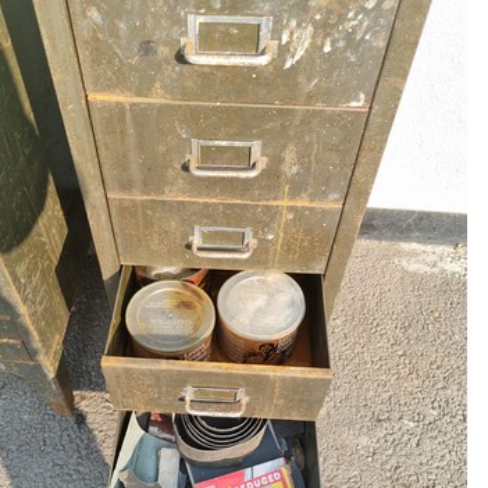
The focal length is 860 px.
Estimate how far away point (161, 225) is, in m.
0.981
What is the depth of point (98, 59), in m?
0.833
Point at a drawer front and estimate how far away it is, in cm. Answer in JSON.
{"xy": [225, 150], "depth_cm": 89.6}
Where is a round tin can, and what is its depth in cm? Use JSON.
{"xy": [259, 317], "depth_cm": 104.5}
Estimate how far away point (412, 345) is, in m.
1.444
